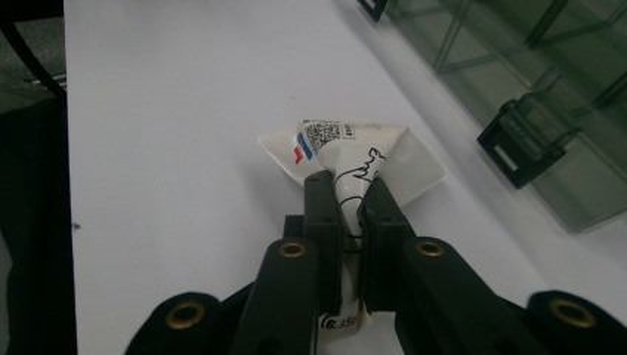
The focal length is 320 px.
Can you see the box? Yes.
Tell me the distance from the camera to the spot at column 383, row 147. 9.5 cm.
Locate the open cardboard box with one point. Open cardboard box not visible.
